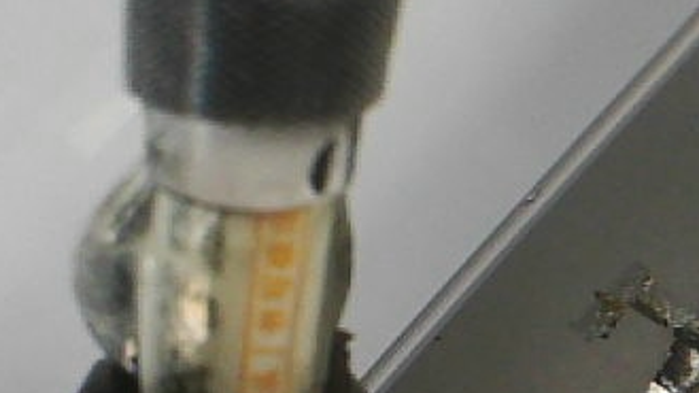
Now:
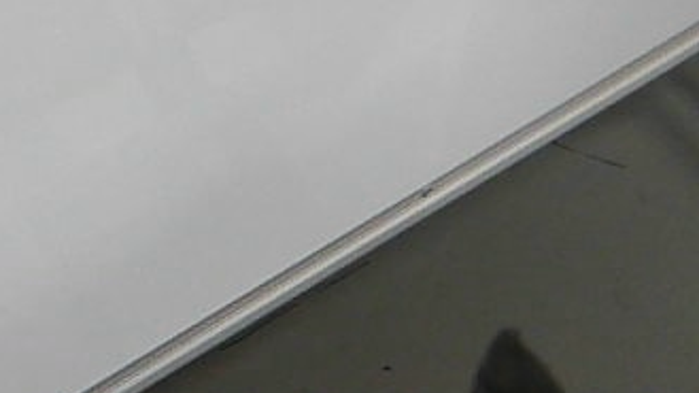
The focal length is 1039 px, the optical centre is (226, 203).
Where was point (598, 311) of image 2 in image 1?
[665, 160]
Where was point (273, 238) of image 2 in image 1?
[374, 312]
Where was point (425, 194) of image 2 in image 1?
[527, 199]
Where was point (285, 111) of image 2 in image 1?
[359, 181]
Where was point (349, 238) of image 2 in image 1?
[456, 278]
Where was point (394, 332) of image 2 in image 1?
hidden
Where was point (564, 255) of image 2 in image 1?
hidden
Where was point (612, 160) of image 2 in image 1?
out of view
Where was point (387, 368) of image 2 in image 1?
hidden
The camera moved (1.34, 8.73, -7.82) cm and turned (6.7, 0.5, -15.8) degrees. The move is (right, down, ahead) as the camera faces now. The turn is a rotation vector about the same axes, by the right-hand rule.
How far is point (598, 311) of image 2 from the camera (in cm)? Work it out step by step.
Same point in image 1: (665, 160)
Lens distortion: small
With the camera's turn undone = (665, 160) rotated by (-6.7, -0.5, 15.8) degrees = (637, 401)
Parallax in y = 401 - 311 = 90 px
Pixels from centre = 401 - 203 = 198 px
Depth = (focal length * move down - pixels from centre * move ahead) / parallax = (1039 * 8.73 - 198 * (-7.82)) / 90 = (9070.47 - (-1548.36)) / 90 = 10618.83 / 90 = 118.0 cm
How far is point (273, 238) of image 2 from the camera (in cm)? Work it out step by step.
Same point in image 1: (374, 312)
Lens distortion: small
With the camera's turn undone = (374, 312) rotated by (-6.7, -0.5, 15.8) degrees = (315, 471)
Parallax in y = 471 - 238 = 233 px
Pixels from centre = 471 - 203 = 268 px
Depth = (focal length * move down - pixels from centre * move ahead) / parallax = (1039 * 8.73 - 268 * (-7.82)) / 233 = (9070.47 - (-2095.76)) / 233 = 11166.23 / 233 = 47.9 cm
